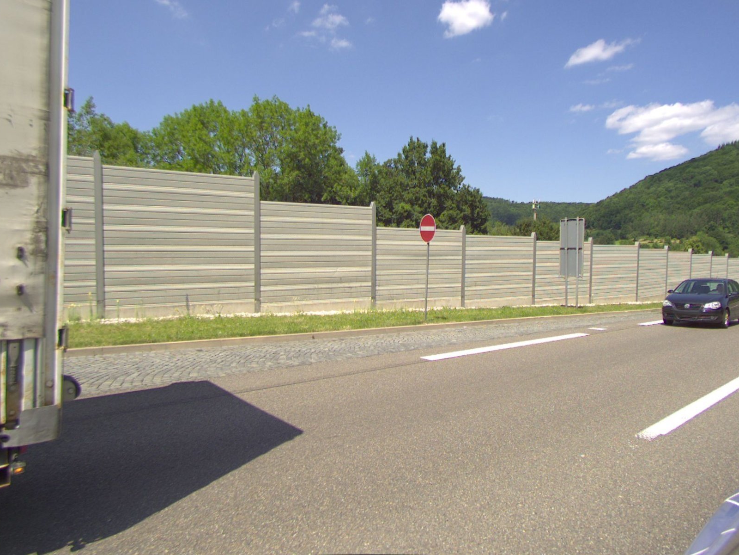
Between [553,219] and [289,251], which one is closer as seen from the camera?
[289,251]

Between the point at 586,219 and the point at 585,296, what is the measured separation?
5.01m

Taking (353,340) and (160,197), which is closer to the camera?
(353,340)

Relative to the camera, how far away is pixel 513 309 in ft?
52.6

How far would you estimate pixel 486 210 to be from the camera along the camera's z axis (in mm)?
50578

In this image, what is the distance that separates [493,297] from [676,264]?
15301 millimetres

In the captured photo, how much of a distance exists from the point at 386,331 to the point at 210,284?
17.3 ft

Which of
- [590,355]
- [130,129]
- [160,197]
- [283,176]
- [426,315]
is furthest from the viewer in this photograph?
[283,176]

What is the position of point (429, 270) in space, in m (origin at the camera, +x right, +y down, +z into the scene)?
(2.17, -0.24, 16.71)

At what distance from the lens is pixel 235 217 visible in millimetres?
13152

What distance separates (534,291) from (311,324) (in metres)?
12.0

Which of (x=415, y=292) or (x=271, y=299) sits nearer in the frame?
(x=271, y=299)

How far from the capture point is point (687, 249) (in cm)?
2749

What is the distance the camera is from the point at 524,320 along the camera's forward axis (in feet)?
46.6

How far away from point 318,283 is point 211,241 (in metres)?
3.48

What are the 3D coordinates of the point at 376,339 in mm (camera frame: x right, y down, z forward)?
(155, 1324, 10194)

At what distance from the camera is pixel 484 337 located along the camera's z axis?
10727mm

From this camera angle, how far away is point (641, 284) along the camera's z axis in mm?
23729

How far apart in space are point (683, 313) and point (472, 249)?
705 centimetres

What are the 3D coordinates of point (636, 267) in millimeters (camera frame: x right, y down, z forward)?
(13614, -524, 23346)

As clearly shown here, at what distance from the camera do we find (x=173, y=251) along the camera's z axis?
1239cm

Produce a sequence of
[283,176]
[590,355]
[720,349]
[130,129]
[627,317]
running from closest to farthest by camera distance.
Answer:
1. [130,129]
2. [590,355]
3. [720,349]
4. [627,317]
5. [283,176]

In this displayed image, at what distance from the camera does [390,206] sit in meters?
47.1
